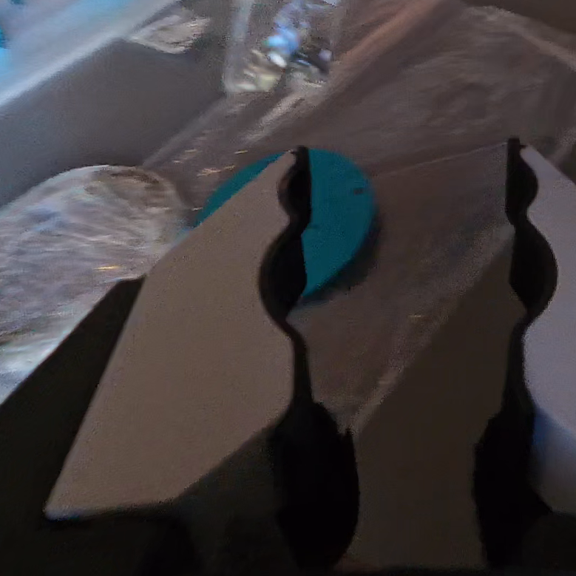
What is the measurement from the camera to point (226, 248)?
0.338 ft

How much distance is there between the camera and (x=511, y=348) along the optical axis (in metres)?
0.19

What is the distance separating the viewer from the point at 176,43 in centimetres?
35.6

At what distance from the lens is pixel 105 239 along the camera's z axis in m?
0.27

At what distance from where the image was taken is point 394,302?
218 mm

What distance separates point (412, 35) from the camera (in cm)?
30.3

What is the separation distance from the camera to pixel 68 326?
0.24m

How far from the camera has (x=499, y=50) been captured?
10.88 inches

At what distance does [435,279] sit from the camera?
0.22m
